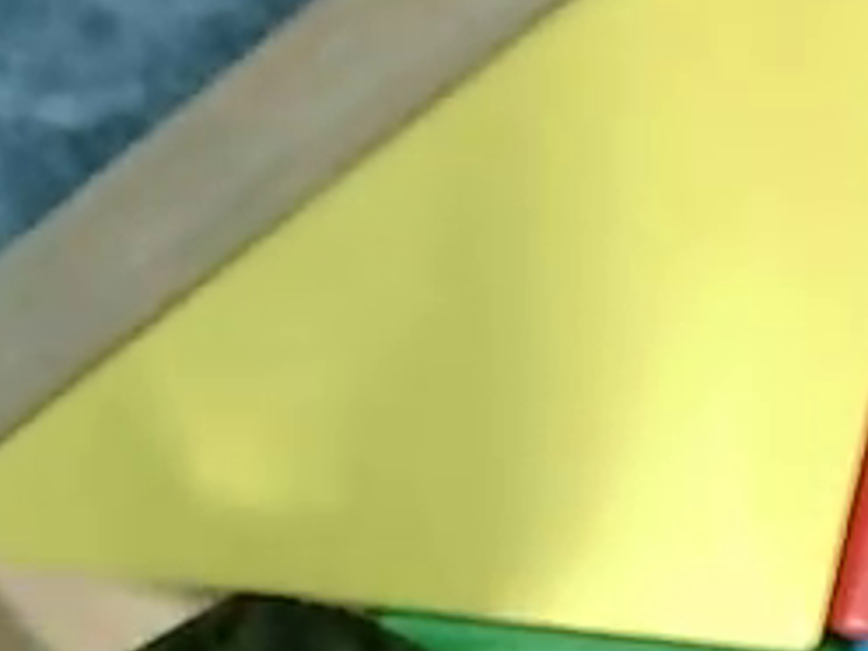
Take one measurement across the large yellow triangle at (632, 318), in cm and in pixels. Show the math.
Actual size ~ 4.5 cm
Edges: (455, 90), (831, 574)
Size in the image = sqrt((831 - 455)**2 + (574 - 90)**2) = 613 px
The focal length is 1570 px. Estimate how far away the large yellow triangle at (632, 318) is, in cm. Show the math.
Depth = focal length * actual size / size in the image = 1570 * 4.5 / 613 = 11.5 cm
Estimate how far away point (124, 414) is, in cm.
11.2
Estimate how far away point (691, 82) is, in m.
0.104
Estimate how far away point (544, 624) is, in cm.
11.7
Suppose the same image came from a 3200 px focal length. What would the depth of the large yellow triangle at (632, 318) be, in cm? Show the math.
Depth = focal length * actual size / size in the image = 3200 * 4.5 / 613 = 23.5 cm
